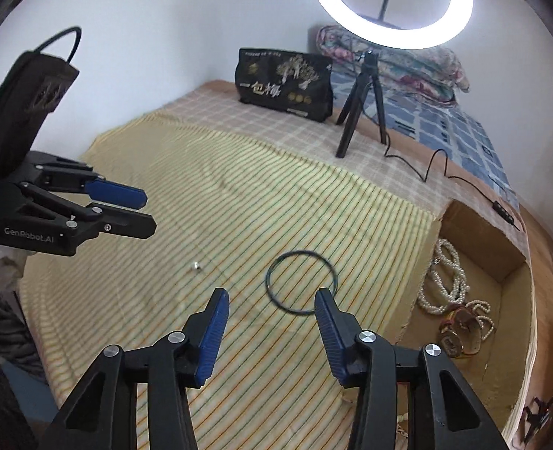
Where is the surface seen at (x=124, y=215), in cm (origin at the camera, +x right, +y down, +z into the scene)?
(-10.3, -0.7, 13.1)

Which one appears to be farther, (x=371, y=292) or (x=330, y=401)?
(x=371, y=292)

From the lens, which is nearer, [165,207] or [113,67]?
[165,207]

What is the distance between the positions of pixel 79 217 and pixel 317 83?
45.7 cm

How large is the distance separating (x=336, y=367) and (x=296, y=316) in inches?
5.10

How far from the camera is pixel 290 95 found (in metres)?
0.43

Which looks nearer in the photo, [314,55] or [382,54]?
[314,55]

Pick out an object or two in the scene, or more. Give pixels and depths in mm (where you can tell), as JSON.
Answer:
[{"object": "black tripod", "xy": [352, 118], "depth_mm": 344}, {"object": "thin black ring", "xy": [301, 281]}, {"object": "watch", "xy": [458, 329]}, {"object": "cardboard box", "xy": [477, 229]}]

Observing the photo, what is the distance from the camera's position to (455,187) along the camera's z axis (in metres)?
0.34

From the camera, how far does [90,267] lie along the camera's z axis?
8.35 inches

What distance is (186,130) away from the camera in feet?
1.31

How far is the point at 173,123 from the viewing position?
1.401 ft

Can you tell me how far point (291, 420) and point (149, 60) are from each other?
710 millimetres

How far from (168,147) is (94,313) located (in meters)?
0.30

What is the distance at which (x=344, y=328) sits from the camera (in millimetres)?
80

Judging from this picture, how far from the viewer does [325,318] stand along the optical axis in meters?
0.09

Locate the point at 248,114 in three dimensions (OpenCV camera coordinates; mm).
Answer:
(-60, -244, 459)

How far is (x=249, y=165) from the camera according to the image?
33.1cm
